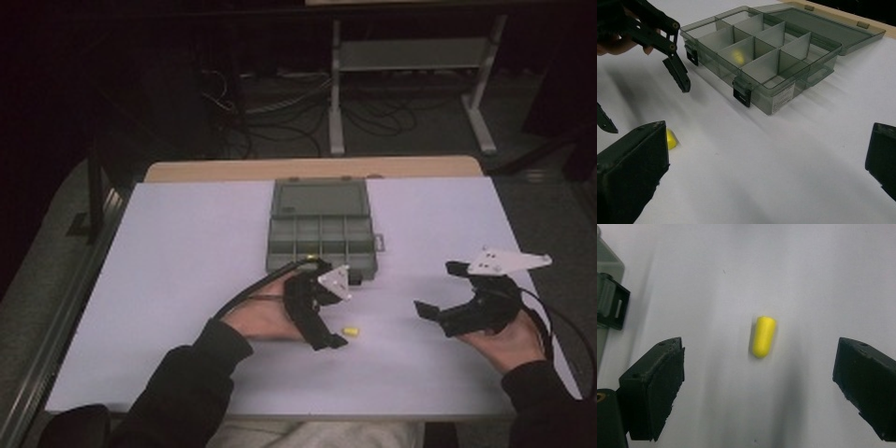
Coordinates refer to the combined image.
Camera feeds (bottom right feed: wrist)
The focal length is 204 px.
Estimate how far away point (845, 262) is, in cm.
15.1
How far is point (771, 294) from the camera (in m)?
0.14
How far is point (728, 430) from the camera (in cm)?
12.1
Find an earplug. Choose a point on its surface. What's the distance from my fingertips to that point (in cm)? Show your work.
Where the fingertips would meet: at (758, 350), depth ≈ 11.4 cm
Earplug: at (764, 336), depth ≈ 12.5 cm
Ahead = object depth − fingertip depth = 12.5 − 11.4 = 1.1 cm
Right of the fingertips ≈ 0.4 cm
Down from the fingertips ≈ -0.8 cm
Distance = √(ahead² + right² + down²) = √(1.1² + 0.4² + (-0.8)²) = 1.4 cm
